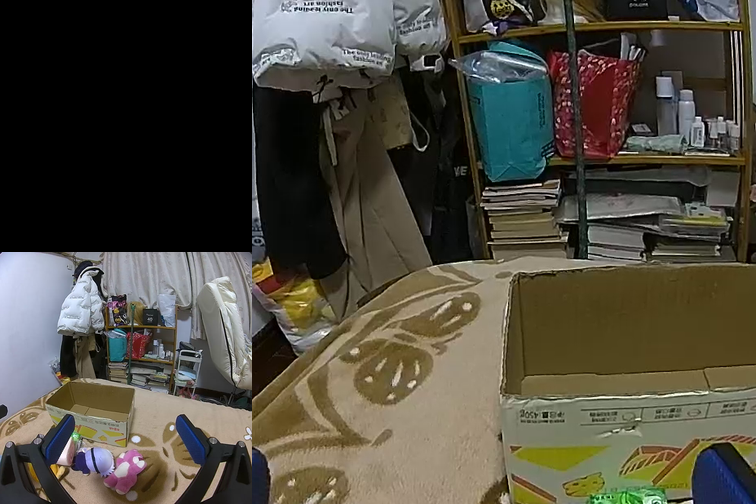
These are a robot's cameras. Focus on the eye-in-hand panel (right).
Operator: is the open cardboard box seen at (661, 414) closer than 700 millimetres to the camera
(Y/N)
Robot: Y
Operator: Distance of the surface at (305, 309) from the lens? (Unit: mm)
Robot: Close to 1200 millimetres.
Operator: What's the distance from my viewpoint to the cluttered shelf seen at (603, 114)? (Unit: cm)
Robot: It's about 113.2 centimetres away.
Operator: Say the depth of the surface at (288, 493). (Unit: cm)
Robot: 35.6 centimetres, roughly.
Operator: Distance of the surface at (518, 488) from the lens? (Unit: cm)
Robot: Depth: 30.9 centimetres.
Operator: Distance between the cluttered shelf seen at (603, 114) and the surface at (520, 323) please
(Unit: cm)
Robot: Around 84.3 centimetres, point to point.
